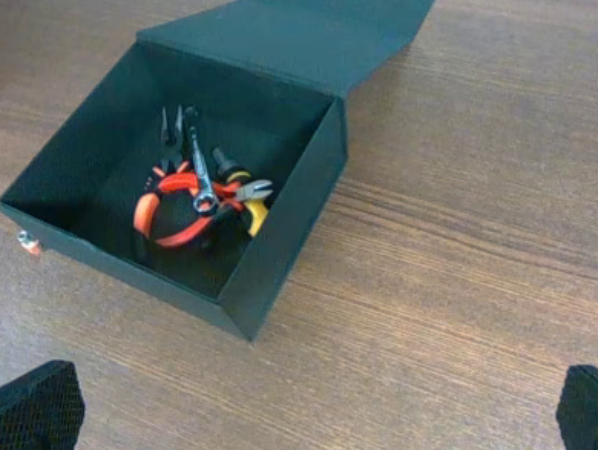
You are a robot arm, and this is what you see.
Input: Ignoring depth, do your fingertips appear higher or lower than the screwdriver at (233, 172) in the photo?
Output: lower
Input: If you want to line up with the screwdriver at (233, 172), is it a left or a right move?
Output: left
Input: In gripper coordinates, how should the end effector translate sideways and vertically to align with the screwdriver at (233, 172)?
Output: left 2.9 inches, down 3.1 inches
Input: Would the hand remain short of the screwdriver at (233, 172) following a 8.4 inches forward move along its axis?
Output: yep
